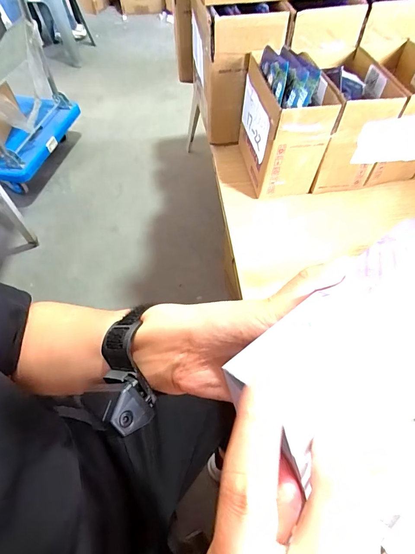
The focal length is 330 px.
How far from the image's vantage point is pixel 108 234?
1.479 metres

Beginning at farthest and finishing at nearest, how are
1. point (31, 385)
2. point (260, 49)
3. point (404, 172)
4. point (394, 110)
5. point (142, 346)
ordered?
point (404, 172), point (260, 49), point (394, 110), point (31, 385), point (142, 346)

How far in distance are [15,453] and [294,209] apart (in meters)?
0.490

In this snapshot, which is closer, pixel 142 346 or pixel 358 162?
pixel 142 346

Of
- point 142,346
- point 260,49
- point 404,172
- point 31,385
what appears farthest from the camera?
point 404,172

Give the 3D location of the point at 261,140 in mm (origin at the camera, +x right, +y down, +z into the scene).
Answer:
(79, -199, 488)

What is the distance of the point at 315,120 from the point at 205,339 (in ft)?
1.133

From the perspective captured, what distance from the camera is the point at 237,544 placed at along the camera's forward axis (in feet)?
0.402

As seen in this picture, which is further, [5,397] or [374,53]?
[374,53]

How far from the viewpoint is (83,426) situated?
0.454 m

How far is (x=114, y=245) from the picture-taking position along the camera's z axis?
1.456 metres

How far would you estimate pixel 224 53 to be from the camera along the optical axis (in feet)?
1.638

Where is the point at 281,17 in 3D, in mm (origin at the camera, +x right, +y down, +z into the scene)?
(104, -362, 467)

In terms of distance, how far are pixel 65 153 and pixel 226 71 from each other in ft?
5.534

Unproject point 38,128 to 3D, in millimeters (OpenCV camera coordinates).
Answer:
(-811, -713, 1606)

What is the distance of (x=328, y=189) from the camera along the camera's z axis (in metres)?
0.545

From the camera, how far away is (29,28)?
1384 mm

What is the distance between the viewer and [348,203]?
559mm

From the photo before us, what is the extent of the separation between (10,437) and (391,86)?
1.959 ft

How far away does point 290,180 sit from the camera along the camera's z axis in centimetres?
51.7

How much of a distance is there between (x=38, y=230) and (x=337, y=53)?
1.425 metres

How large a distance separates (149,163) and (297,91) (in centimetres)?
154.3

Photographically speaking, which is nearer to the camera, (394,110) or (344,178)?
(394,110)
